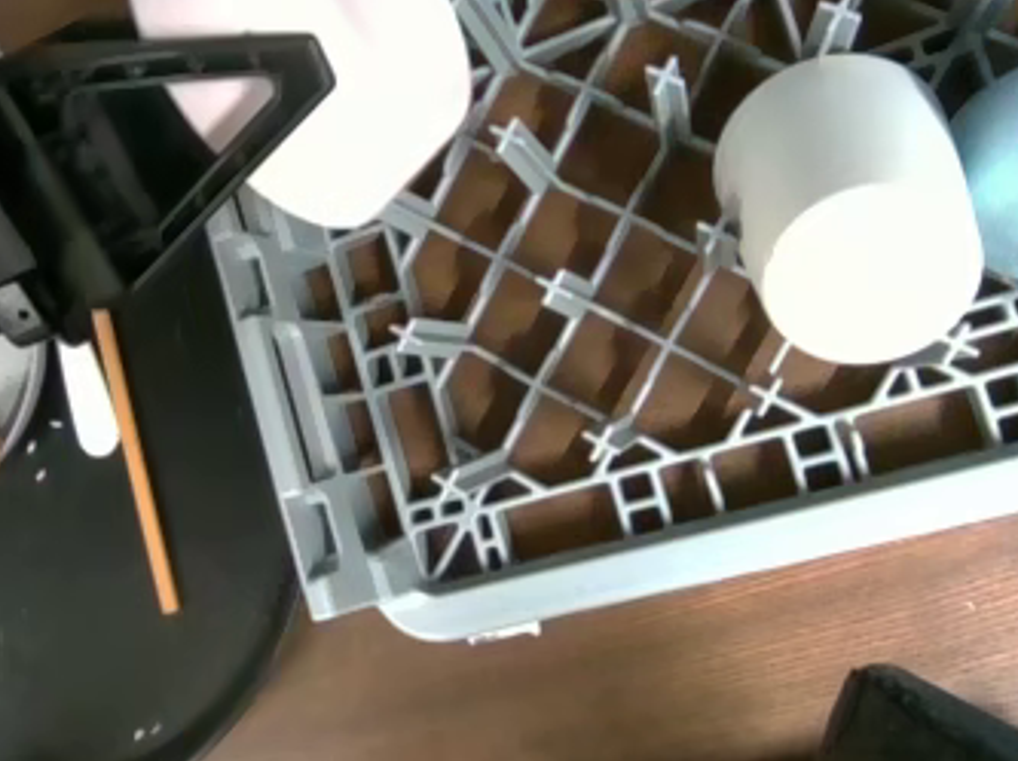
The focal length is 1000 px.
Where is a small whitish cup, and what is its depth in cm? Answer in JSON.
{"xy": [839, 172], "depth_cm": 27.6}
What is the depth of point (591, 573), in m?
0.382
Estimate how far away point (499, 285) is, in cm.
41.6
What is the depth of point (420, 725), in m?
0.436
